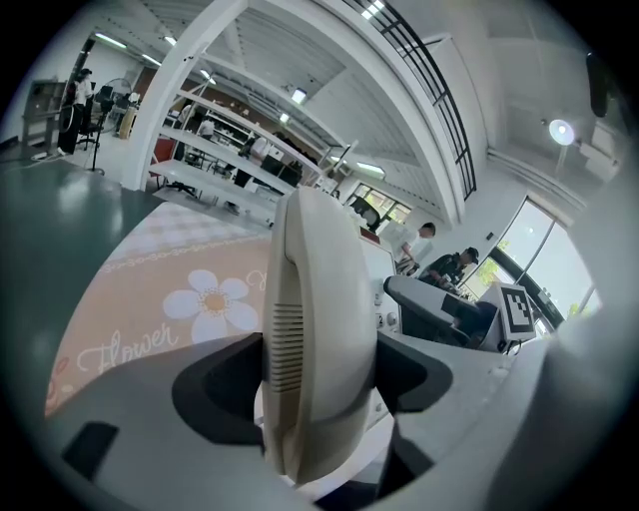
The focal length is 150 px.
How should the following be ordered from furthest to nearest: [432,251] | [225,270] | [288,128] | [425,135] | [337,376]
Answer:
[288,128], [432,251], [425,135], [225,270], [337,376]

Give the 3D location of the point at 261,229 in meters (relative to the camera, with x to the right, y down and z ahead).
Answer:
(-0.954, -0.476, 2.412)

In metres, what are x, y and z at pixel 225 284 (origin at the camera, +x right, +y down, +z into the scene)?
(-0.202, 0.060, 0.296)

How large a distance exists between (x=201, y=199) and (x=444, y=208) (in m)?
4.448

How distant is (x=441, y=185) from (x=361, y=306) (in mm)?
3150

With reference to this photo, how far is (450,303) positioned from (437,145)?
271.6 centimetres

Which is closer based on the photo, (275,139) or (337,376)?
(337,376)

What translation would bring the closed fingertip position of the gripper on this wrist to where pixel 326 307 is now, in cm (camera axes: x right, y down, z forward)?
(-0.4, -3.0, -4.1)

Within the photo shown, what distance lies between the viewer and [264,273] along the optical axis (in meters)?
0.398

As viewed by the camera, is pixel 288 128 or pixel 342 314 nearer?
pixel 342 314

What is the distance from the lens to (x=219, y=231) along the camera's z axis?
0.411 meters

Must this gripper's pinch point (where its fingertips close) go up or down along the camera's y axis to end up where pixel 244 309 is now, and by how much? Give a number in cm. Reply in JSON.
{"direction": "down", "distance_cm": 5.4}

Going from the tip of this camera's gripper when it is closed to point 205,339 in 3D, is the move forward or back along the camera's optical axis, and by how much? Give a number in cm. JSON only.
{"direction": "forward", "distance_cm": 8.2}

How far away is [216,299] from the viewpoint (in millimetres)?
258

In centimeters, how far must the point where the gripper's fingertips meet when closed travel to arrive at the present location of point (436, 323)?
10.0

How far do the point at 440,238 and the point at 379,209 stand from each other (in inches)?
85.32

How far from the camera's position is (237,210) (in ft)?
7.903

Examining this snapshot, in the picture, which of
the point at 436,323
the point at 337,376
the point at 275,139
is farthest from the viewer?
the point at 275,139

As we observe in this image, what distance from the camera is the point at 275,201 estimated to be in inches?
92.51

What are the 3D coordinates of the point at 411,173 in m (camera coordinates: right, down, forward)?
(2.111, -1.908, 2.833)

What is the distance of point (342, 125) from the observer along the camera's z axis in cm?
283.1

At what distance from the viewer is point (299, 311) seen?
0.092 m

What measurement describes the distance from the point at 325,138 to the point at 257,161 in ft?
3.345

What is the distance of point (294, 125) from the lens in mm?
4217

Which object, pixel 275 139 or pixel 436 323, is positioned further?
pixel 275 139

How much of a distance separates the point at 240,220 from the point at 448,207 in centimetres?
391.2

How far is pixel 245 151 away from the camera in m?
1.942
